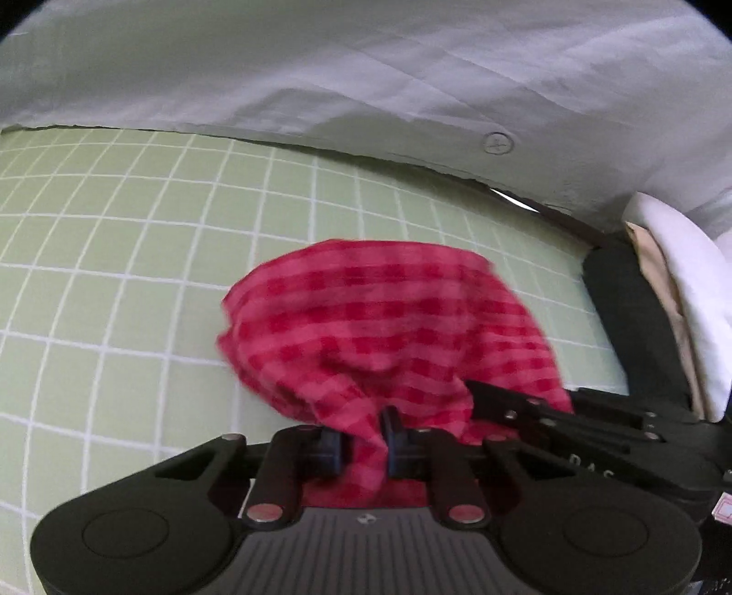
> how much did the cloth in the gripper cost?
Can't tell the cloth's price from a photo.
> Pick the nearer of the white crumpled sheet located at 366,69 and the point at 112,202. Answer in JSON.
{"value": "point at 112,202"}
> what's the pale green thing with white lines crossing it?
It's a flat surface or mat with a grid pattern.
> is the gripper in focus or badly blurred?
Mostly in focus, slightly soft
